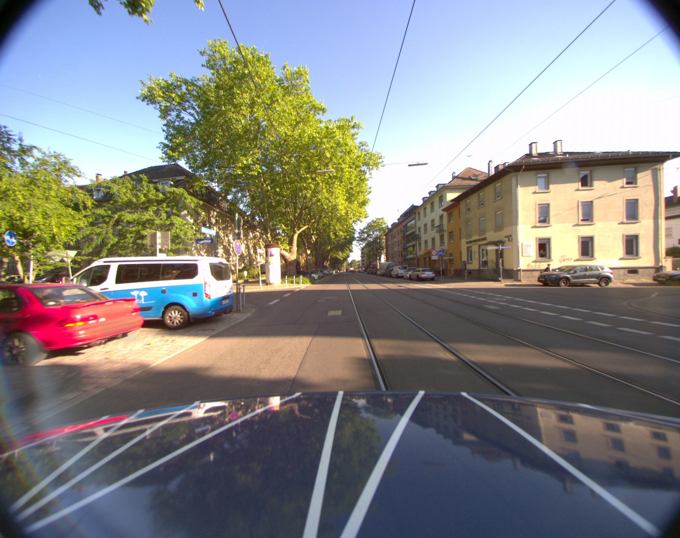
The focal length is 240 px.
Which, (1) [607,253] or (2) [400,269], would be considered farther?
(2) [400,269]

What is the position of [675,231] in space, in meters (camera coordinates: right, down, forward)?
(45.47, -5.46, 32.49)

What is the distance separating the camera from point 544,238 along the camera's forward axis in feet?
67.5

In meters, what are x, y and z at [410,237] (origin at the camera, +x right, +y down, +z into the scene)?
(15.96, -7.90, 54.90)

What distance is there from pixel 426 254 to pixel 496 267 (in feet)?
69.6

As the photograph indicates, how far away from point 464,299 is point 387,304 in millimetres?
4205

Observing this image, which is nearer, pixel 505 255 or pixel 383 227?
pixel 505 255

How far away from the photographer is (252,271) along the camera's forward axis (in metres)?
39.0

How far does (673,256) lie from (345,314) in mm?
35938

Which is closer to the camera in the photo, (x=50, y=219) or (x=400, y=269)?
(x=50, y=219)

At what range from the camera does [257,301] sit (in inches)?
516

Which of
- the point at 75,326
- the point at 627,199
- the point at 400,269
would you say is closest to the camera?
the point at 75,326

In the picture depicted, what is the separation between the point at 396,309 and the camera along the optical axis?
9490mm

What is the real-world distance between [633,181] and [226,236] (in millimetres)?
44697

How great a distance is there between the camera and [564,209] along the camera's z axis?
67.0 ft

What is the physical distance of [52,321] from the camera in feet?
13.5

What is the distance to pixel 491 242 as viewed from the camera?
945 inches

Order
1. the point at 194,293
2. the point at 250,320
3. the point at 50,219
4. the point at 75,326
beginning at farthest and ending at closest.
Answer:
the point at 50,219 → the point at 250,320 → the point at 194,293 → the point at 75,326

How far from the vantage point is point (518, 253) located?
20894 mm

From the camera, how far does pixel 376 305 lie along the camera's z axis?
10639 mm

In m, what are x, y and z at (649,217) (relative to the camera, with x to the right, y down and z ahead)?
(25.56, -4.46, 19.81)

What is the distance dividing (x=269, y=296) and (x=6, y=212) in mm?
10787

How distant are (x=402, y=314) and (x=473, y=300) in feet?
17.6
